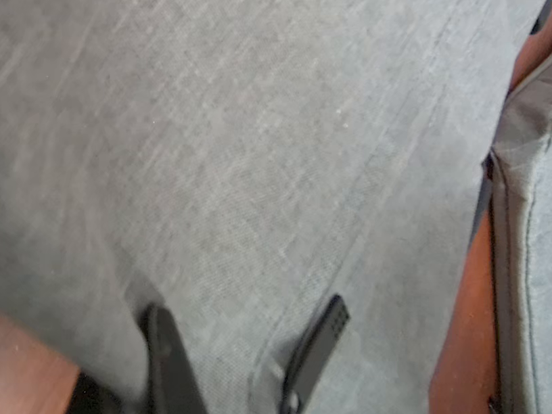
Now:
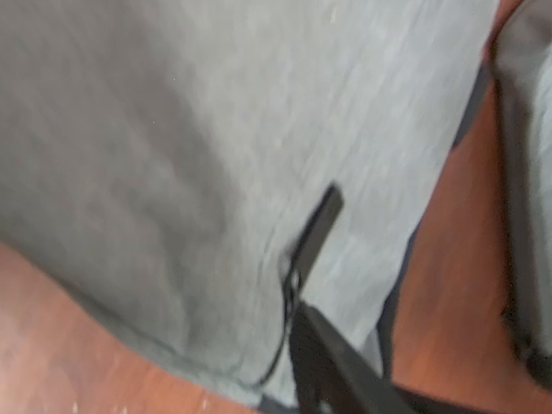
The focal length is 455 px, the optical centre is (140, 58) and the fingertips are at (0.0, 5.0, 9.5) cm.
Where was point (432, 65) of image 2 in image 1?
[437, 179]
